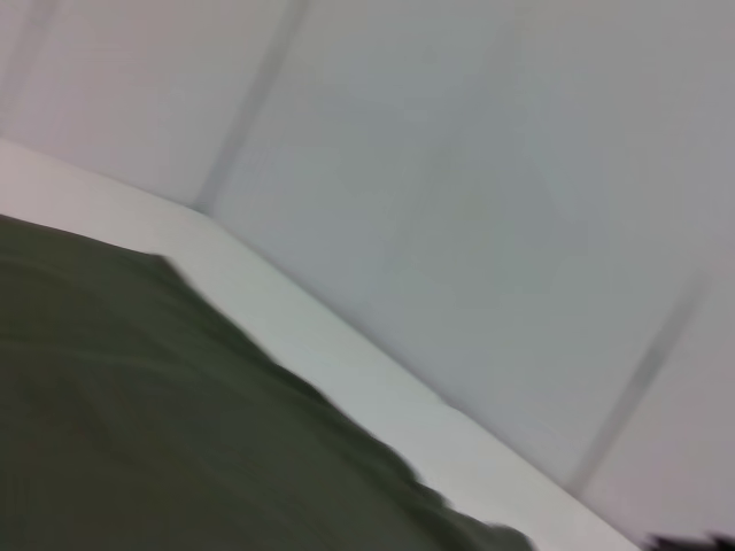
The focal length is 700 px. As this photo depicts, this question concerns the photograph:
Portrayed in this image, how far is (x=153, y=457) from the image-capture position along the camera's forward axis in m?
0.395

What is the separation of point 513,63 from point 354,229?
35.0 centimetres

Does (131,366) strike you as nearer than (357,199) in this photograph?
Yes

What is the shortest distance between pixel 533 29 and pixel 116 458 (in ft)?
2.909

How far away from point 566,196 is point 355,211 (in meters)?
0.348

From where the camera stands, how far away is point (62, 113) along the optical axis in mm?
979

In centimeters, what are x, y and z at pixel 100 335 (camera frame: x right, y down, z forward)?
(-18.8, 4.0, 51.0)

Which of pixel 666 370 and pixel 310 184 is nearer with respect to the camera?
pixel 666 370

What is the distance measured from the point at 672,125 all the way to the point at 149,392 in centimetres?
73.4

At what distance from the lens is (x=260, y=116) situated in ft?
3.987

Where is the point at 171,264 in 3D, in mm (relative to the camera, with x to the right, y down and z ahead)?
(-212, -18, 791)

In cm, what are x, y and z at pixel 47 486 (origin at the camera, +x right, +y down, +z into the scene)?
(-14.2, 9.4, 32.3)

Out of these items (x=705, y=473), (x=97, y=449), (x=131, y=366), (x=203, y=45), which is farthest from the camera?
(x=203, y=45)

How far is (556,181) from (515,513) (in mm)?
477

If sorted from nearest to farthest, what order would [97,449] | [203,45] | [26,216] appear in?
1. [97,449]
2. [26,216]
3. [203,45]

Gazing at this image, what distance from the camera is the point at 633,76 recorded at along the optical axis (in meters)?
0.933

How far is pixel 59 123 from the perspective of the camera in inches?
38.69

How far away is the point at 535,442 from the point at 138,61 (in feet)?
2.529

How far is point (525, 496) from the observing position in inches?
29.60

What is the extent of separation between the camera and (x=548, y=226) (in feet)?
3.153

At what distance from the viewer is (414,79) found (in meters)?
1.129

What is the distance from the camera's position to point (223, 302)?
0.774 meters

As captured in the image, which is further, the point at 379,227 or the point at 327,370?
the point at 379,227
